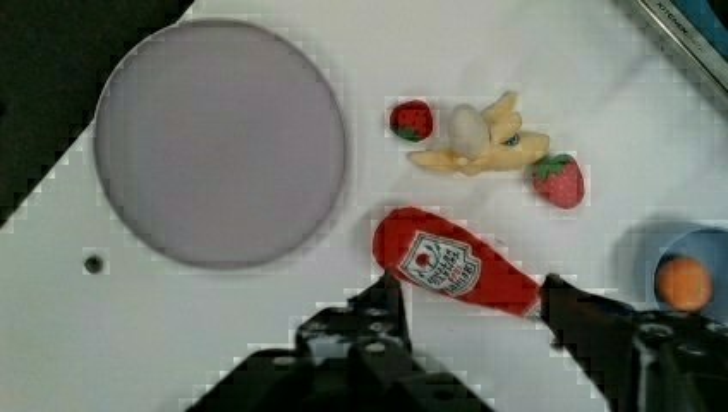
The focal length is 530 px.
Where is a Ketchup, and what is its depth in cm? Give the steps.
Position in the image: (455, 265)
Edge pixels: (447, 296), (472, 234)
Span in pixels = √((472 − 447)² + (296 − 234)²) = 67 px
Actual span ≈ 6.6 cm
Depth = focal length × actual span / span in pixels = 530 × 6.6 / 67 = 52.2 cm
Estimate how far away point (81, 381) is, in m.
0.533
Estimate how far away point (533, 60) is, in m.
0.555
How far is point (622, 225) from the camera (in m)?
0.552
